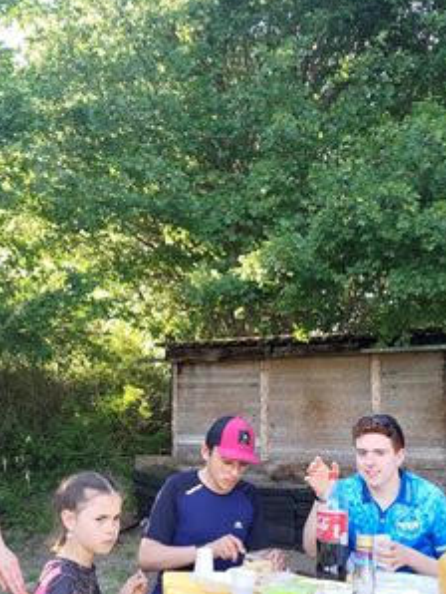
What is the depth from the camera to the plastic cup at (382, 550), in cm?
270.3
